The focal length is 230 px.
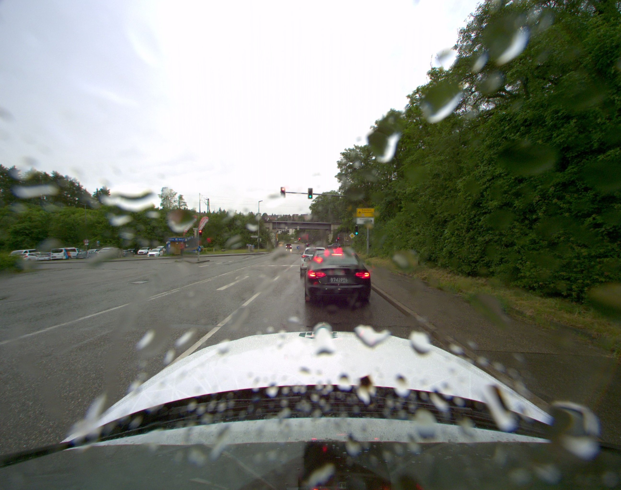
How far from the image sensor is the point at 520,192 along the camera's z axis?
6.07 meters

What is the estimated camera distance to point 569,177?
4.69m

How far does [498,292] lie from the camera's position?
6128mm

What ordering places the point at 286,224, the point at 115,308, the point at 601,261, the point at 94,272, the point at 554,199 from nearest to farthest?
the point at 601,261, the point at 554,199, the point at 115,308, the point at 94,272, the point at 286,224

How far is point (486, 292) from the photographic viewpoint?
5.84 m

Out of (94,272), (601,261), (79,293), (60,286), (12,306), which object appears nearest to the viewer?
(601,261)

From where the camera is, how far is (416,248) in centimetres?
1226

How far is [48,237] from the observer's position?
2040 inches

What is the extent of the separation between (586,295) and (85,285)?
15.9m

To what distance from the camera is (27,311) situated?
565 cm

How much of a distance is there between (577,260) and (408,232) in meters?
8.90

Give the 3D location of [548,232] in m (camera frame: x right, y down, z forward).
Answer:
(5.21, -0.25, 5.18)

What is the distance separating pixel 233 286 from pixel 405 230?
10.3 metres

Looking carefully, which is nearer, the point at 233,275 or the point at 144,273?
the point at 233,275

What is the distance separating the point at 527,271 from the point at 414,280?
426 cm

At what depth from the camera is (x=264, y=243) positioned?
63.6 metres

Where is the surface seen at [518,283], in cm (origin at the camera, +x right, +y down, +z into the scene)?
(512, 99, 584)

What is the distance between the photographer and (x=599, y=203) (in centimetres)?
437

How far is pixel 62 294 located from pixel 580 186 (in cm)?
1463

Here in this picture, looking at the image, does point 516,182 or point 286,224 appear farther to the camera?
point 286,224

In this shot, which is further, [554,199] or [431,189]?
[431,189]

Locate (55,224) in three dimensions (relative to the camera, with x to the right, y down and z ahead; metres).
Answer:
(-55.61, -4.06, 49.79)

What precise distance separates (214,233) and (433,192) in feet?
193
